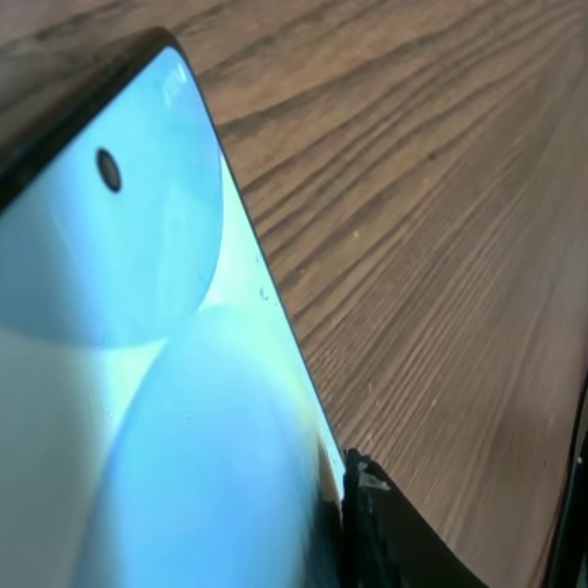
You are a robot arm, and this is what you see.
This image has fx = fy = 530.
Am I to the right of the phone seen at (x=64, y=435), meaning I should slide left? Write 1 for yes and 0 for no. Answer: 1
